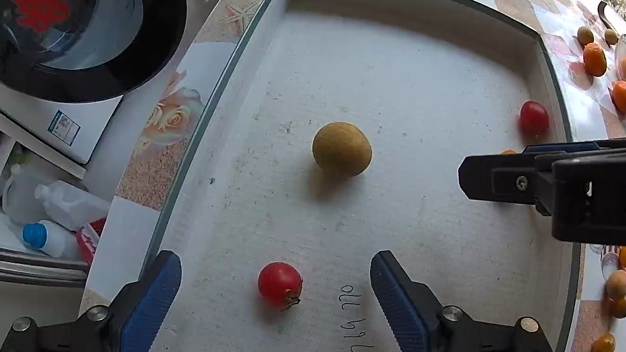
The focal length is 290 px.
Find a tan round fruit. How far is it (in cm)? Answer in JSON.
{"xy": [341, 150], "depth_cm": 12.9}
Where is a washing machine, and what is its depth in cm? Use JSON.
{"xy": [52, 10], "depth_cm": 33.5}
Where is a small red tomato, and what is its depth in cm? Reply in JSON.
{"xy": [279, 284], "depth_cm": 11.7}
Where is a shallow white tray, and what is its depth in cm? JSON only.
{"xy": [405, 10], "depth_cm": 18.1}
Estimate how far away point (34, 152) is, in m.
0.610
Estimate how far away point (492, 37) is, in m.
0.163
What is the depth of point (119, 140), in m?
0.820
